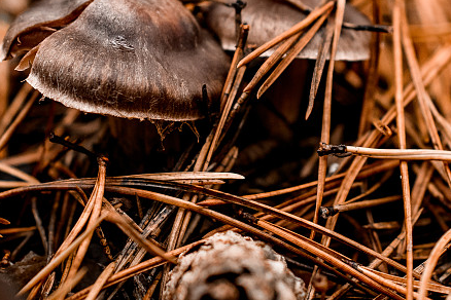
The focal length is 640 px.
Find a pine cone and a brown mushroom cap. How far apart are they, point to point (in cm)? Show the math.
Pine cone: at (233, 296), depth ≈ 10.9 cm
Brown mushroom cap: at (118, 53), depth ≈ 12.6 cm
Gap in the image plane ≈ 4.7 cm
Depth gap = 12.6 - 10.9 = 1.7 cm
Total distance = sqrt(gap in the image plane^2 + depth gap^2) = sqrt(4.7^2 + 1.7^2) = 5.0 cm
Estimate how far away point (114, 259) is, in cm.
13.0
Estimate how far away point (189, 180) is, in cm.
13.7
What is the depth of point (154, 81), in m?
0.12
